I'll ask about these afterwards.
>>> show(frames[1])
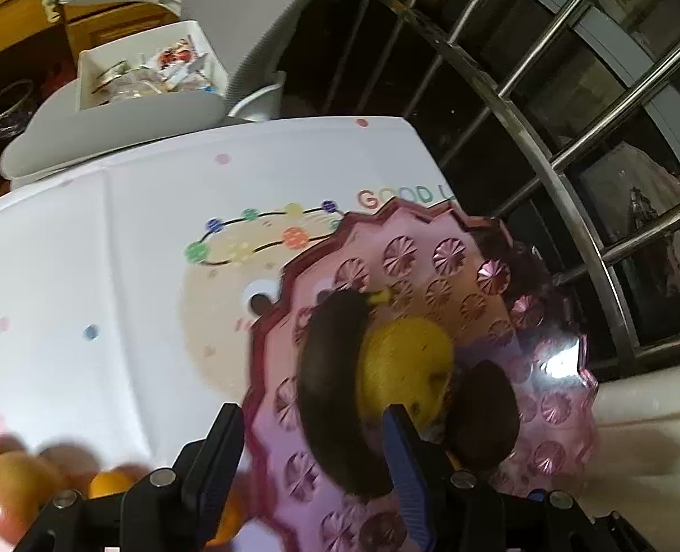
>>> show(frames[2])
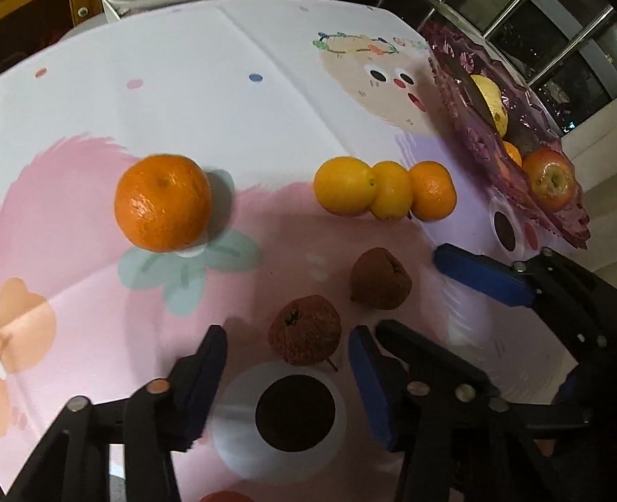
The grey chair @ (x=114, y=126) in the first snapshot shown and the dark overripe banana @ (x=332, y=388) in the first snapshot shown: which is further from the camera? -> Between the grey chair @ (x=114, y=126) in the first snapshot shown and the dark overripe banana @ (x=332, y=388) in the first snapshot shown, the greater distance from the camera belongs to the grey chair.
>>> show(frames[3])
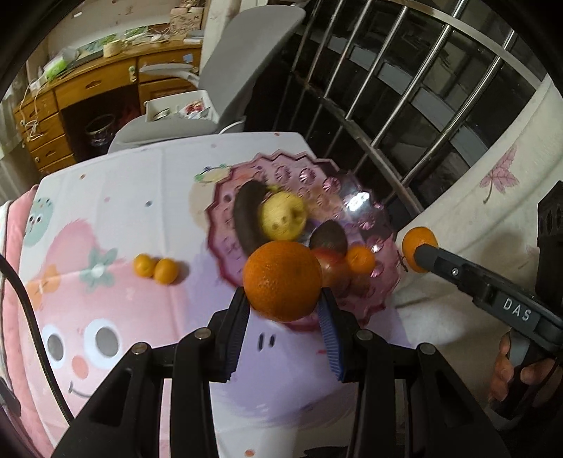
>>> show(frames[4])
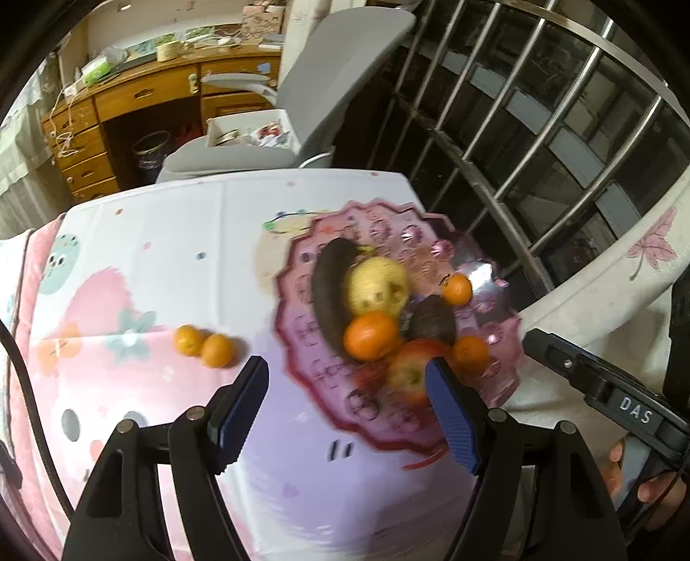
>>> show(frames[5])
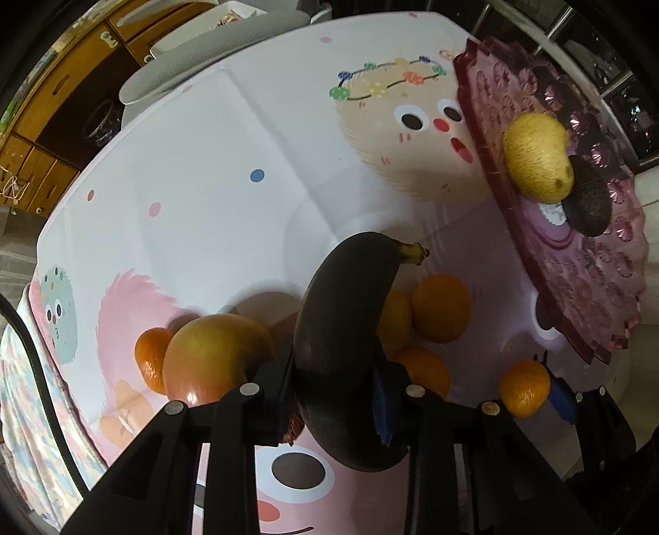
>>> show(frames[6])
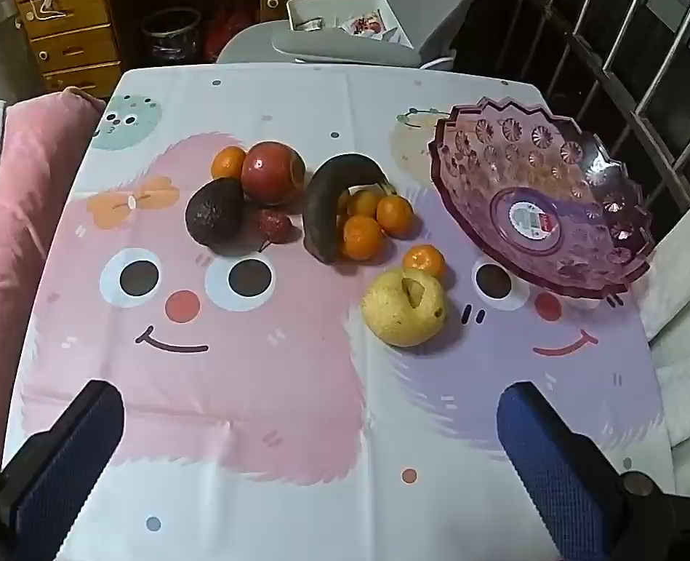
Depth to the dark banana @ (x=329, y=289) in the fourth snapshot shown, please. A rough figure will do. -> The dark banana @ (x=329, y=289) in the fourth snapshot shown sits 242 mm from the camera.
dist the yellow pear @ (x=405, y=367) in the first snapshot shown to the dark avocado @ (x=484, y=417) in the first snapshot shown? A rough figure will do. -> The dark avocado @ (x=484, y=417) in the first snapshot shown lies at a distance from the yellow pear @ (x=405, y=367) in the first snapshot shown of about 76 mm.
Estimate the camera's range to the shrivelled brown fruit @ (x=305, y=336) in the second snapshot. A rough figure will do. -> Along the camera's viewing axis, the shrivelled brown fruit @ (x=305, y=336) in the second snapshot is 117 mm out.
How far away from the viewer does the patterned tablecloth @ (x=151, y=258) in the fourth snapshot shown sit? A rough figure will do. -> The image puts the patterned tablecloth @ (x=151, y=258) in the fourth snapshot shown at a depth of 277 mm.
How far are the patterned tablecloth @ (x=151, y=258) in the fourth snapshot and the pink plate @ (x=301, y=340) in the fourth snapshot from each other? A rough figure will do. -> The real-world distance between the patterned tablecloth @ (x=151, y=258) in the fourth snapshot and the pink plate @ (x=301, y=340) in the fourth snapshot is approximately 238 mm.
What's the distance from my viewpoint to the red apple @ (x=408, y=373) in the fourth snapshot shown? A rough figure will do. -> The red apple @ (x=408, y=373) in the fourth snapshot shown has a depth from the camera of 213 mm.
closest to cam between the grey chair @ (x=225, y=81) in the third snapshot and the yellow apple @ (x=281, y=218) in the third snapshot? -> Comparing the grey chair @ (x=225, y=81) in the third snapshot and the yellow apple @ (x=281, y=218) in the third snapshot, the smaller distance from the camera belongs to the yellow apple.
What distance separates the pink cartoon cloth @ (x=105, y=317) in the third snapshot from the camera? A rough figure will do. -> The image puts the pink cartoon cloth @ (x=105, y=317) in the third snapshot at a depth of 206 mm.
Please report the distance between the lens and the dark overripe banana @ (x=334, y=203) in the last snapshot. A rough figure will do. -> Measured from the camera, the dark overripe banana @ (x=334, y=203) in the last snapshot is 411 mm away.
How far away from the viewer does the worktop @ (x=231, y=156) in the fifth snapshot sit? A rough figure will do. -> From the lens, the worktop @ (x=231, y=156) in the fifth snapshot is about 164 mm away.
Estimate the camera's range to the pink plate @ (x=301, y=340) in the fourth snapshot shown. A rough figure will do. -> The pink plate @ (x=301, y=340) in the fourth snapshot shown has a depth from the camera of 220 mm.
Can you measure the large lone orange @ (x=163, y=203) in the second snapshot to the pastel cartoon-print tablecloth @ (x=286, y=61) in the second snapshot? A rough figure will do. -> From the large lone orange @ (x=163, y=203) in the second snapshot to the pastel cartoon-print tablecloth @ (x=286, y=61) in the second snapshot it is 178 mm.
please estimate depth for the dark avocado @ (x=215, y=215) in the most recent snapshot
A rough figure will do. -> Along the camera's viewing axis, the dark avocado @ (x=215, y=215) in the most recent snapshot is 399 mm out.
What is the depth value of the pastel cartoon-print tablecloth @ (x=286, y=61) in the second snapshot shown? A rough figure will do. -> The estimated depth of the pastel cartoon-print tablecloth @ (x=286, y=61) in the second snapshot shown from the camera is 202 mm.
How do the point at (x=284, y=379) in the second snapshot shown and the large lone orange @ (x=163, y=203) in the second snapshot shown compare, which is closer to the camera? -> Between the point at (x=284, y=379) in the second snapshot shown and the large lone orange @ (x=163, y=203) in the second snapshot shown, the lens is nearest to the large lone orange @ (x=163, y=203) in the second snapshot shown.
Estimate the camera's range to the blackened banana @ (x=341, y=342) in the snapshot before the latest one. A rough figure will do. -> From the look of it, the blackened banana @ (x=341, y=342) in the snapshot before the latest one is 89 mm from the camera.
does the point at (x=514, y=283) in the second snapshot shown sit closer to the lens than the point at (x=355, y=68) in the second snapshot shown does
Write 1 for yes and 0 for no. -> 1
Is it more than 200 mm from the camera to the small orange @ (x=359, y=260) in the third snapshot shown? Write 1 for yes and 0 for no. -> 1
